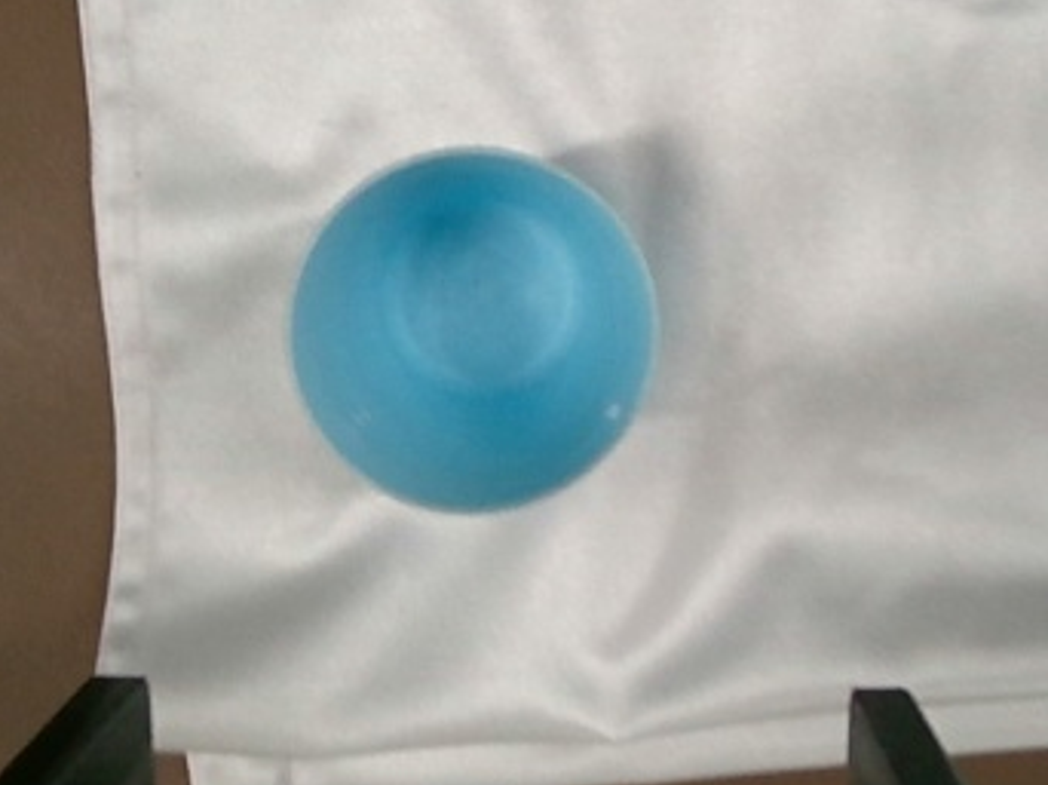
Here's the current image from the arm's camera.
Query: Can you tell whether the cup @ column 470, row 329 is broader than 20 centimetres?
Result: Nope
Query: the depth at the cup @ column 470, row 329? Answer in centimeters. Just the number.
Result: 24
